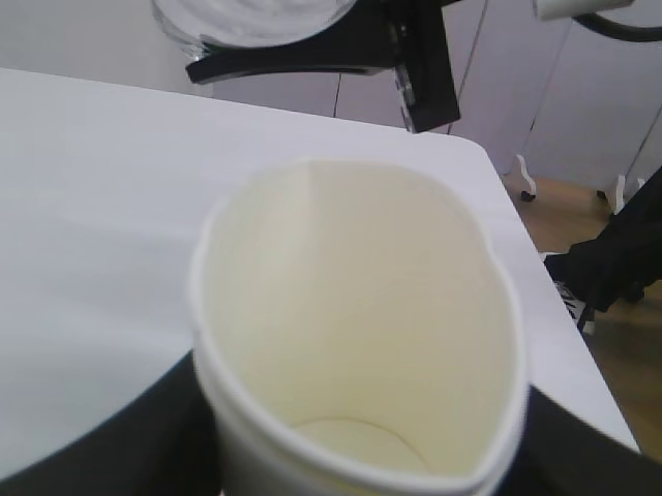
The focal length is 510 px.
Prompt: From where the camera sits, does the surface at (98, 272) lie nearer than the surface at (539, 197)?
Response: Yes.

Prompt: From where the camera sits, does the surface at (528, 40) lie nearer than the surface at (610, 179)?
Response: Yes.

Prompt: From where the camera sits, does the surface at (6, 274) lie nearer than the surface at (548, 230)?
Response: Yes.

Prompt: Checking: how far is the surface at (113, 301) from my camera right now? Tell me briefly.
Response: I'd estimate 0.26 m.

Prompt: What is the distance between the surface at (528, 40) and the surface at (548, 230), measured point to point? Tell me briefly.
Response: The distance is about 0.68 m.

Prompt: What is the direct line distance between the surface at (539, 197) and the surface at (98, 272)? Tell me briefly.
Response: Straight line: 2.07 m.

